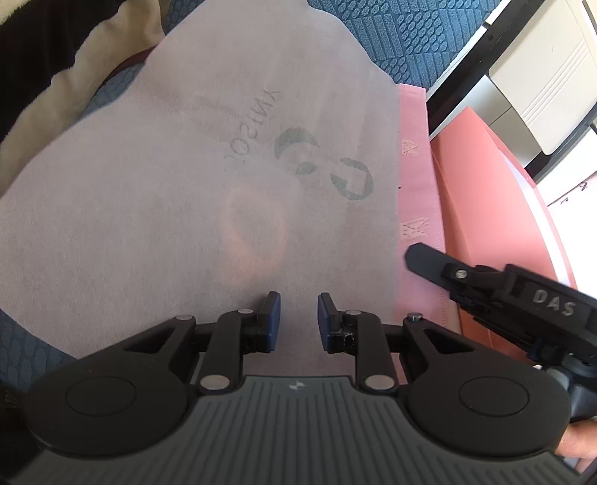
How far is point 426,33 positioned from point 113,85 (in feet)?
1.255

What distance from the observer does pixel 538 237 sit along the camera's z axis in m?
0.233

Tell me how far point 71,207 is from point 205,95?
12.4 centimetres

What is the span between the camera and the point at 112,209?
12.6cm

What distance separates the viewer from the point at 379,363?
6.8 centimetres

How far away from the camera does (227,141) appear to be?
0.607 ft

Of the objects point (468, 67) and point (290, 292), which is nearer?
point (290, 292)

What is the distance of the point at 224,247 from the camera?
0.157 meters

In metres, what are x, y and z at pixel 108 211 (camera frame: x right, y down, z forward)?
(-0.102, -0.013, 0.124)

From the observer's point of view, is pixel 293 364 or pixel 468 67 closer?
pixel 293 364

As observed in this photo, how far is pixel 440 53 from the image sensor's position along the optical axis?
0.955 feet

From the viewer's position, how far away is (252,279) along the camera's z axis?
0.159 metres

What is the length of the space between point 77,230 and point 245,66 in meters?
0.184

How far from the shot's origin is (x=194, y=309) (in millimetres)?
135

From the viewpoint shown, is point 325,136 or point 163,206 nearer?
point 163,206

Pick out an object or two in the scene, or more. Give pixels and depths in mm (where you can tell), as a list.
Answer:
- white bag (194,178): 162 mm
- pink band (420,223)
- blue quilted cover (394,40): 289 mm
- grey-green logo (324,168): 221 mm

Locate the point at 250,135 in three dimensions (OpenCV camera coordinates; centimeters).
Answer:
(-3.7, -7.4, 19.6)

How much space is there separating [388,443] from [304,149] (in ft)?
0.683
